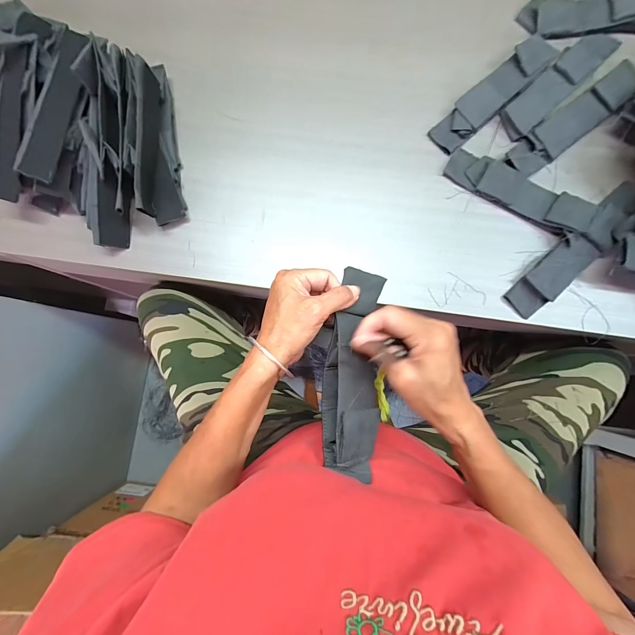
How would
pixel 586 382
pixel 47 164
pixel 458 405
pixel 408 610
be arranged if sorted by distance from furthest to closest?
pixel 586 382, pixel 47 164, pixel 458 405, pixel 408 610

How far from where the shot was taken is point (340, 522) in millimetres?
222

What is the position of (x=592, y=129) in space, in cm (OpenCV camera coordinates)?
(37.7, -25.7, 45.4)

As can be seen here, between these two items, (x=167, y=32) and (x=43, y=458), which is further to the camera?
(x=43, y=458)

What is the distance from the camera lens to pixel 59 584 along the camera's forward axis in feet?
0.716

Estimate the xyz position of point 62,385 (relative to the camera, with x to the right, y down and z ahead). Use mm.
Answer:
(-669, 179, 806)

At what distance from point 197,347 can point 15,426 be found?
578mm

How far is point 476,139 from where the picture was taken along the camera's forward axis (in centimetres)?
45.7

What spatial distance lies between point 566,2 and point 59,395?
4.100ft

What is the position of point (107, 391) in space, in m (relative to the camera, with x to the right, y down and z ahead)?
(-0.670, 0.238, 0.984)

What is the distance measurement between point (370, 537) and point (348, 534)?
0.016 metres

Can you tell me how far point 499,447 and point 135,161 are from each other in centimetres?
51.1

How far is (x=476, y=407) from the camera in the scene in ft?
0.932

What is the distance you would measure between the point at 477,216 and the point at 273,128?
1.065ft

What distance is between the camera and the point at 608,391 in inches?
17.42

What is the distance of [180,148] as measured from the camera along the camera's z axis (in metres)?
0.462

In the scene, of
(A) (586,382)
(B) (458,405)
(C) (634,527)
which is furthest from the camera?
(C) (634,527)

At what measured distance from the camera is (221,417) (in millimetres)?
283

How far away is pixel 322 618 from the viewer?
0.164 m

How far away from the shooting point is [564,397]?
0.449 meters

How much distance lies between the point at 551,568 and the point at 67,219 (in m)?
0.659

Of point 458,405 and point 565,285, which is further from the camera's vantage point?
point 565,285
